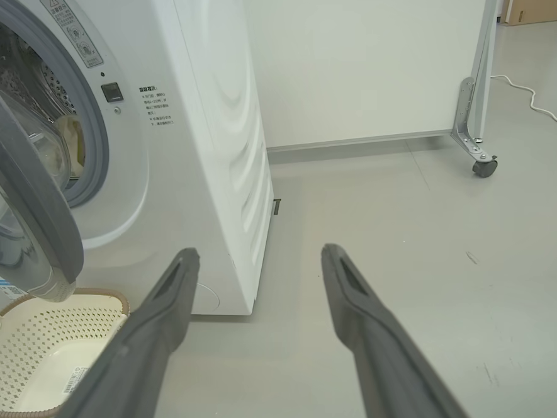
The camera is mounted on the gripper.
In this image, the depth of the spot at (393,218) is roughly 81.8 centimeters.
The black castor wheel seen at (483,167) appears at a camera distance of 88.9 centimeters.
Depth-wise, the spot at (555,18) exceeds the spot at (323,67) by 126.7 centimeters.
